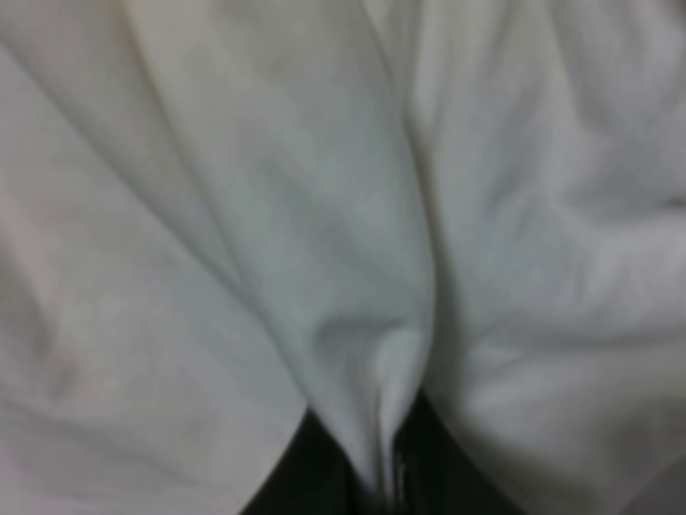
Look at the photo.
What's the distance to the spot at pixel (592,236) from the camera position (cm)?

9.9 cm

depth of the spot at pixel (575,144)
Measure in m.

0.098 m

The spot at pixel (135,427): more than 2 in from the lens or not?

Yes

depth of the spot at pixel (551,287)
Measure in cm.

9.9 cm

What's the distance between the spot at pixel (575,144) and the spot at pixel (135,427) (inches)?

3.5 in

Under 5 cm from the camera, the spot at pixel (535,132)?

No

